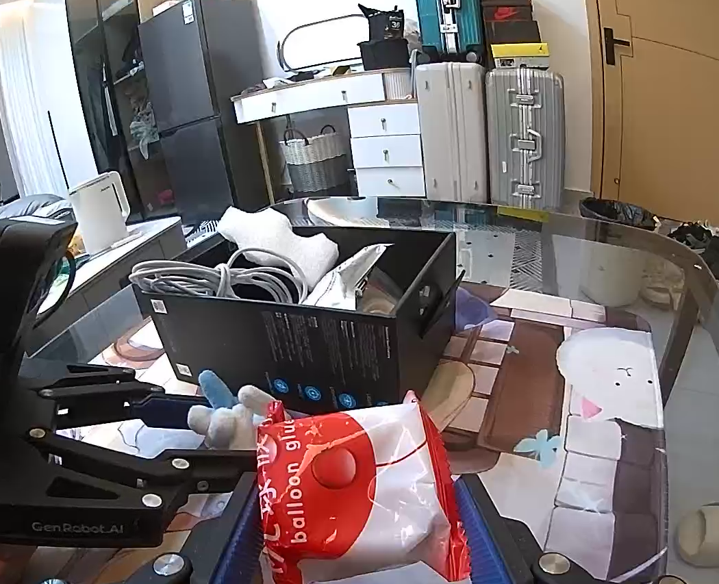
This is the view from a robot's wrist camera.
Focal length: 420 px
The camera sees the spot at pixel column 263, row 490 at a depth of 98 mm.
Depth-wise, of the spot at pixel column 546, row 216 and the spot at pixel column 152, row 200, the nearer is the spot at pixel column 546, row 216.
A straight line from the spot at pixel column 152, row 200 to the spot at pixel column 33, row 544 would be 3049 mm long.
